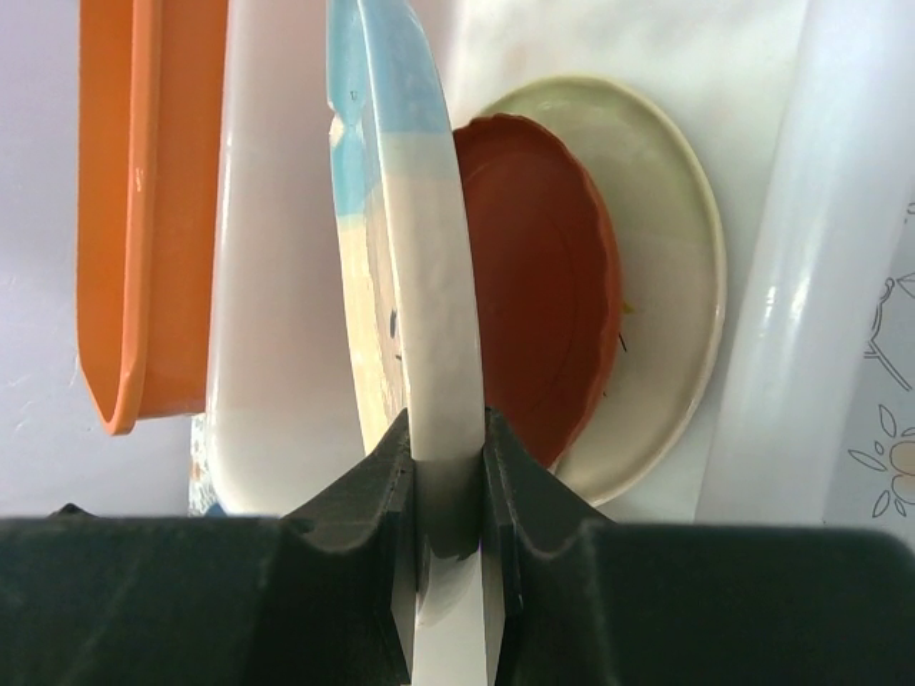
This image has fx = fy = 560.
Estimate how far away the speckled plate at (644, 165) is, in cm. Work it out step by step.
Actual size ≈ 17.5 cm
Edge pixels: (582, 77), (661, 458)
Apparent size = √((661 − 582)² + (458 − 77)²) = 389 px
Depth = focal length × actual size / apparent size = 560 × 17.5 / 389 = 25.2 cm
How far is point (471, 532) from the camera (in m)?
0.113
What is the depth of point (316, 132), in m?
0.307
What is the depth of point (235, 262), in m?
0.299
